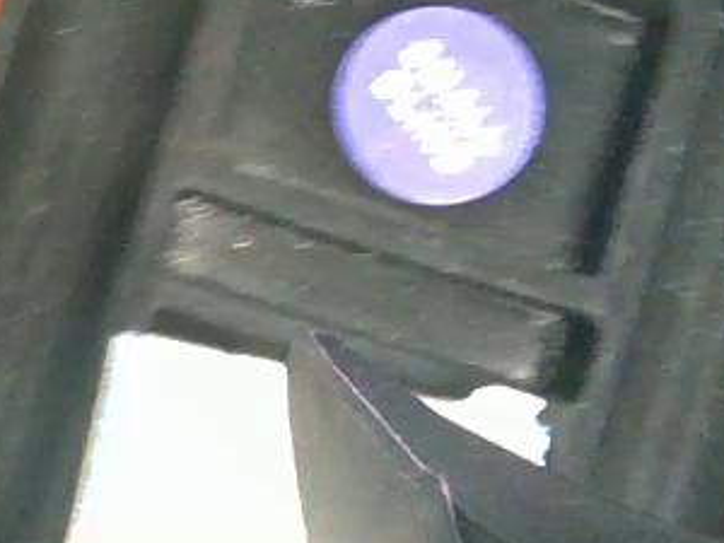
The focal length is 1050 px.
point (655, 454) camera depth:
24.8 centimetres
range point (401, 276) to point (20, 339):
8.5 centimetres
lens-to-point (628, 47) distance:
24.6 centimetres
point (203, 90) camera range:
23.2 centimetres
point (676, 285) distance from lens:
25.1 centimetres
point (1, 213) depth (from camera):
22.1 centimetres
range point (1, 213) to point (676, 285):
15.0 centimetres
